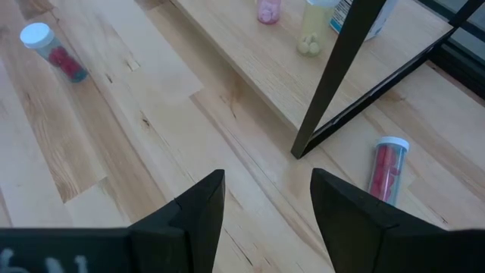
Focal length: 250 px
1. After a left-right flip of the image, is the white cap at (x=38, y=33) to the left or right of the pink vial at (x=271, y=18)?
right
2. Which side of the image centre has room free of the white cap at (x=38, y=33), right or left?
right
